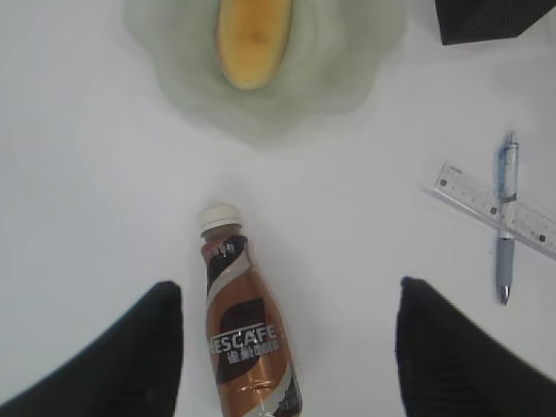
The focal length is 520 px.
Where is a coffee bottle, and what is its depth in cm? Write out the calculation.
Pixel: (245, 352)
Edge pixels: (206, 326), (279, 309)
Span in the image = √((279 - 206)² + (326 - 309)²) = 75 px
True span ≈ 5.5 cm
Distance = focal length · true span / span in the image = 520 · 5.5 / 75 = 38.1 cm
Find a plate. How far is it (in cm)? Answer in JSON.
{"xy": [365, 60], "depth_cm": 43.8}
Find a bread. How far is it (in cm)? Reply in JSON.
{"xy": [254, 11], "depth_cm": 39.7}
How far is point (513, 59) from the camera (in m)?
0.48
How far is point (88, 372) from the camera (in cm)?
8.1
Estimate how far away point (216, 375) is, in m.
0.38
